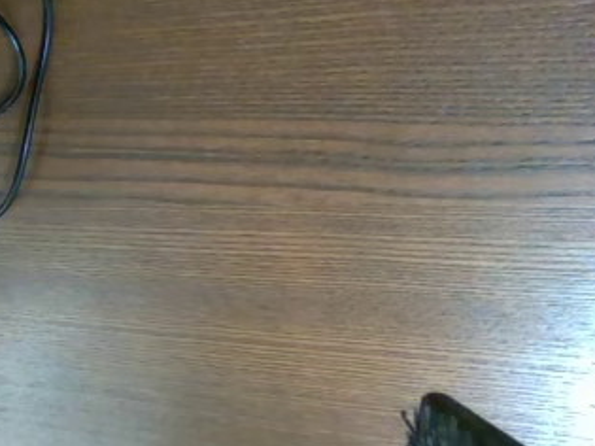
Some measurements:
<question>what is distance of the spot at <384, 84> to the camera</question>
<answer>Approx. 23.0 centimetres.</answer>
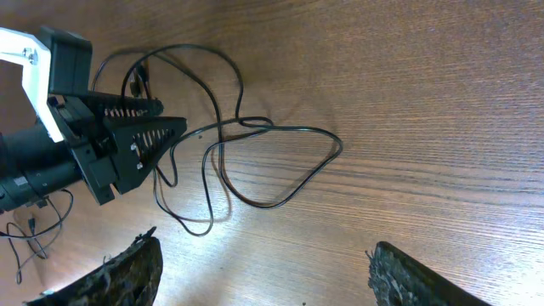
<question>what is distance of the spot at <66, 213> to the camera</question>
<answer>Approx. 60.1 centimetres.</answer>
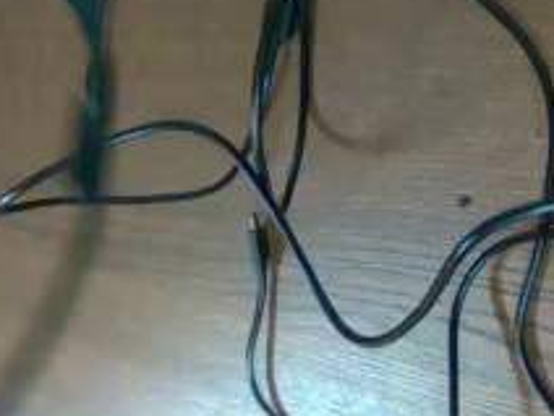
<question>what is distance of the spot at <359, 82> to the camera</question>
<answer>Approx. 33.8 centimetres.</answer>
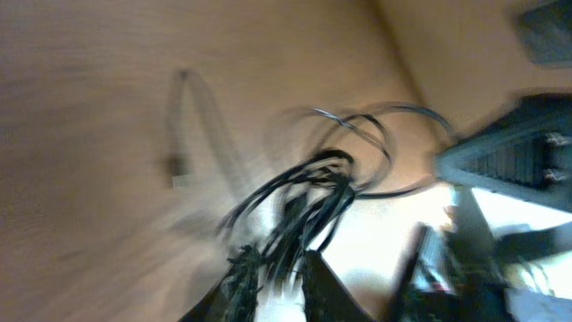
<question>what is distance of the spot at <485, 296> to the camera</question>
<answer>Approx. 41.6 centimetres.</answer>
